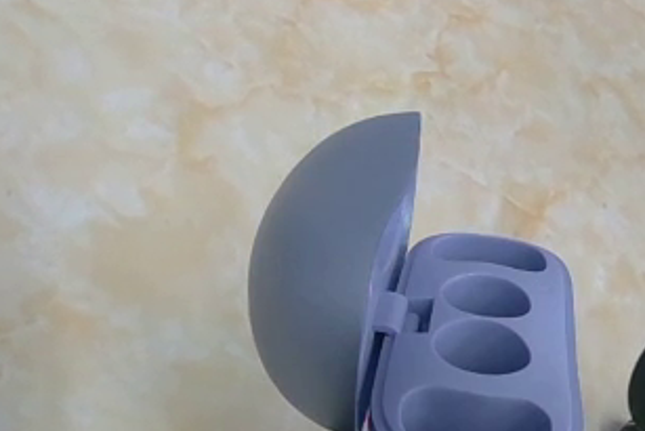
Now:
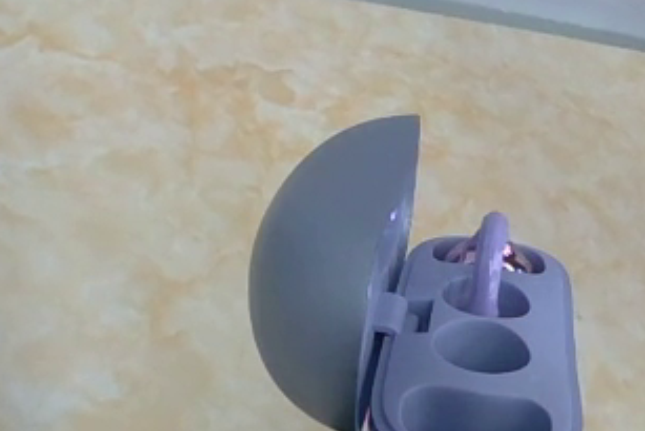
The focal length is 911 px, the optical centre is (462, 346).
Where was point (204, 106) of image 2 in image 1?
out of view
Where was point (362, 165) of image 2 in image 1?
moved
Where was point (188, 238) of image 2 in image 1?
[220, 62]
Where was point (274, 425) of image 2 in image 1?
hidden
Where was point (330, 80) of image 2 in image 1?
out of view
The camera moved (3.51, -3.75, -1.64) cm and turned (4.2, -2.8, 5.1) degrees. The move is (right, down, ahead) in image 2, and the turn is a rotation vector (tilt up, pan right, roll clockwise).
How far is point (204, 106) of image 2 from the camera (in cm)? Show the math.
Same point in image 1: out of view, so can't triangulate
Estimated depth ≈ 49.5 cm
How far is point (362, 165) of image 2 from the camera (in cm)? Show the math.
Same point in image 1: it moved, so can't triangulate
Estimated depth ≈ 13.1 cm
